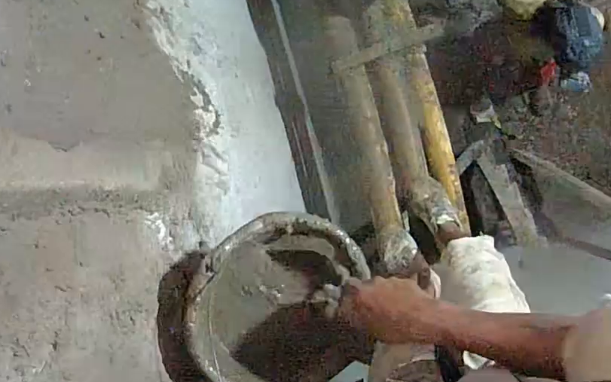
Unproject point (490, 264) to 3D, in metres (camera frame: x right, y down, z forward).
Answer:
(0.336, 0.132, 0.785)

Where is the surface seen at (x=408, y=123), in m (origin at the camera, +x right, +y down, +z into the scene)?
(0.319, -0.202, 1.390)

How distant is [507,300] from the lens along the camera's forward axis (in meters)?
0.657

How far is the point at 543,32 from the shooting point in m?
2.595

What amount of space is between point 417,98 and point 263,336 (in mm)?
966

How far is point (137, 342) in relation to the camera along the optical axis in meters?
0.544

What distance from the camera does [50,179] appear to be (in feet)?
1.410

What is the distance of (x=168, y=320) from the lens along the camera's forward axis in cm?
62.5

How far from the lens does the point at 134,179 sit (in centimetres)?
60.9

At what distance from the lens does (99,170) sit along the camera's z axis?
0.525 metres

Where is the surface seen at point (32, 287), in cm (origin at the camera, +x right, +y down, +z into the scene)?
(-26.0, 9.6, 38.4)

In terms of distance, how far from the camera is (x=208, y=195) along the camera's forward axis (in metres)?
0.865

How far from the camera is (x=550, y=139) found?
8.567ft
